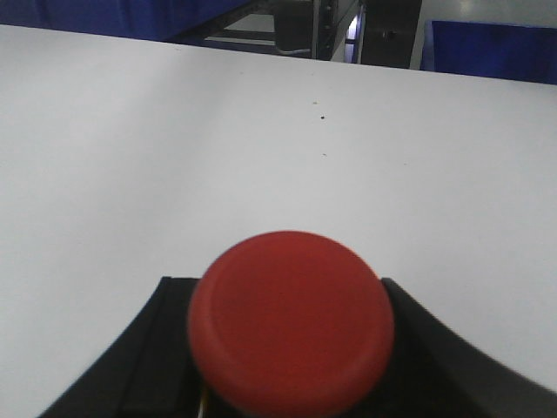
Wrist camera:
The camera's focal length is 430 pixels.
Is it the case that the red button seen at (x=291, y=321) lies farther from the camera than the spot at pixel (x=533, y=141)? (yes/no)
no
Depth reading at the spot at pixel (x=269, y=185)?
8.0 inches
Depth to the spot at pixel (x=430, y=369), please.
3.2 inches
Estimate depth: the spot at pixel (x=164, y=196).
7.9 inches
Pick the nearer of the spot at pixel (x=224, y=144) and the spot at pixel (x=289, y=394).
the spot at pixel (x=289, y=394)
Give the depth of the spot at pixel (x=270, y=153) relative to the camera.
8.8 inches
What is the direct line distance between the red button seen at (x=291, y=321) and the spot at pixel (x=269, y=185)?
5.1 inches
